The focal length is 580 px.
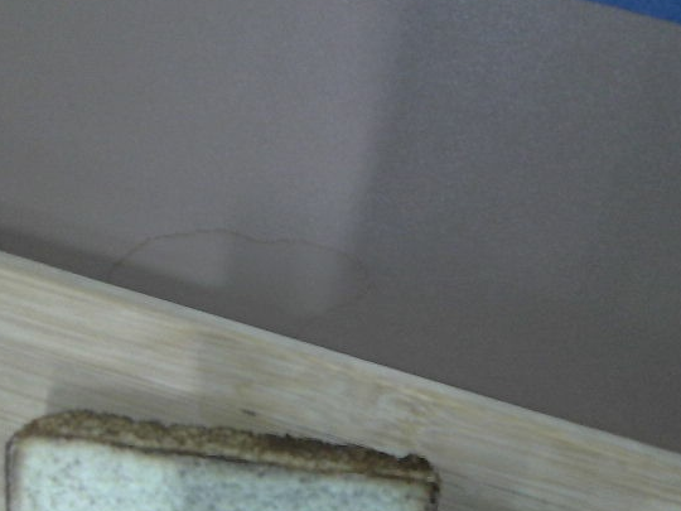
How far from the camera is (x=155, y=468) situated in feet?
0.48

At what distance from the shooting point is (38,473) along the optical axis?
149 millimetres

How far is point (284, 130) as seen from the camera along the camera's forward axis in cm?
16.8

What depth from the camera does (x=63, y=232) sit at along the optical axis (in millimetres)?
179

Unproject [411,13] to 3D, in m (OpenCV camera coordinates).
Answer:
(0.020, -0.067, 0.162)

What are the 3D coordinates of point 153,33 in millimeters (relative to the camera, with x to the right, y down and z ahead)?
(-54, -65, 172)

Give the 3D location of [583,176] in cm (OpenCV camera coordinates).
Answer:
(6.7, -2.2, 15.8)

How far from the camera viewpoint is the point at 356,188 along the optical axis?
167 millimetres

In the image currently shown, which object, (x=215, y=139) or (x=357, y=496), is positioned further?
(x=215, y=139)

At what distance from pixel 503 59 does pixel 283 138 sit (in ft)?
0.21

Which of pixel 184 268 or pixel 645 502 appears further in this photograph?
pixel 184 268

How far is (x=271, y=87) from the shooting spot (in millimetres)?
168

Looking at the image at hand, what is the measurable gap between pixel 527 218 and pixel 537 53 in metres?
0.04

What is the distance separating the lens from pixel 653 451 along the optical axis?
150 millimetres

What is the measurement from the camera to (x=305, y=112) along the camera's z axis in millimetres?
167

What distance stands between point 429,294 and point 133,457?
0.290 feet

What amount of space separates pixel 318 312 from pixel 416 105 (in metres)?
0.07

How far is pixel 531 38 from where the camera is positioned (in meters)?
0.16

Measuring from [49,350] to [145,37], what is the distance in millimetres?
93

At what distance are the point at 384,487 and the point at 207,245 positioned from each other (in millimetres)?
84
